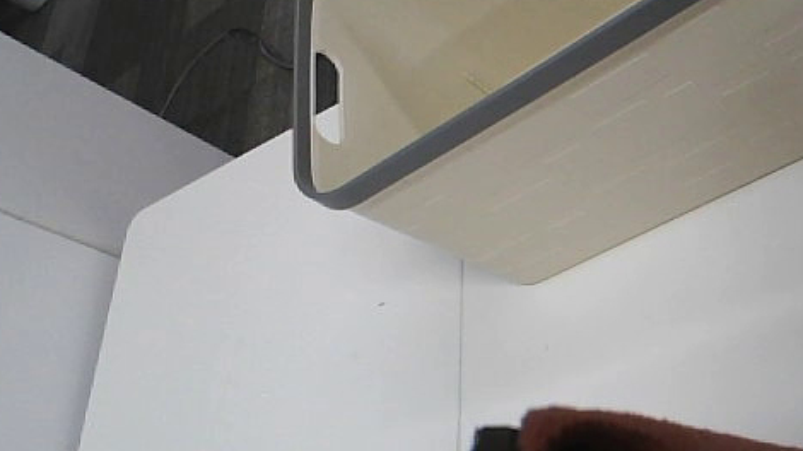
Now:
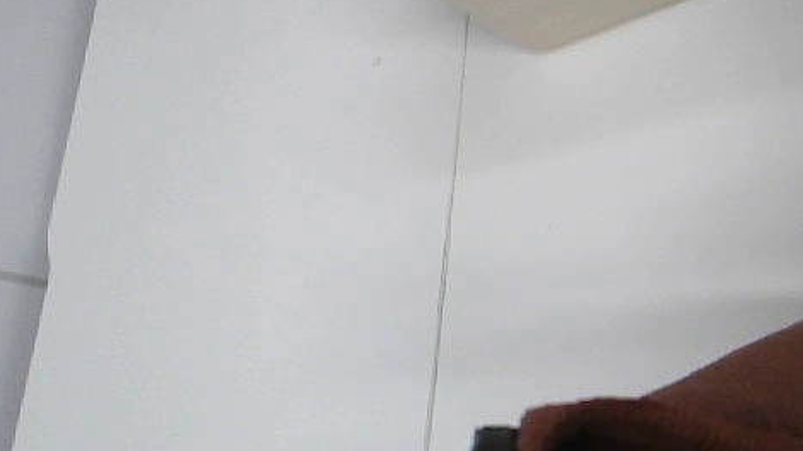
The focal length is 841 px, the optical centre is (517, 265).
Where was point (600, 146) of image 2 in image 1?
[597, 367]
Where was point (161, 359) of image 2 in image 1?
out of view
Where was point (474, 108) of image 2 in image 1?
[474, 340]
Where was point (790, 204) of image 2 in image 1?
[786, 411]
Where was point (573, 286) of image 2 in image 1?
out of view
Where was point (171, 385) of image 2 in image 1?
out of view
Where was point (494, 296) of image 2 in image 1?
out of view
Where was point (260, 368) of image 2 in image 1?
out of view
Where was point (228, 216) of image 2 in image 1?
out of view
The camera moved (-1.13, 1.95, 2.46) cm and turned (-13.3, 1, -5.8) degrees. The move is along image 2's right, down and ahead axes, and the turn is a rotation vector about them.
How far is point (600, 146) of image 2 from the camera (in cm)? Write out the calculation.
Match in image 1: (597, 367)
Lens distortion: small
With the camera's turn undone = (597, 367) rotated by (13.3, -1, 5.8) degrees = (581, 178)
Disparity in y = 178 - 146 = 32 px
Pixels from centre = 178 - 265 = -87 px
Depth = (focal length · move down - pixels from centre · move ahead) / disparity = (841 · 1.95 - (-87) · 2.46) / 32 = (1639.95 - (-214.02)) / 32 = 1853.97 / 32 = 57.9 cm
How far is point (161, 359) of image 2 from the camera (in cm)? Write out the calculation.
Match in image 1: out of view, so can't triangulate
Estimated depth ≈ 80.9 cm
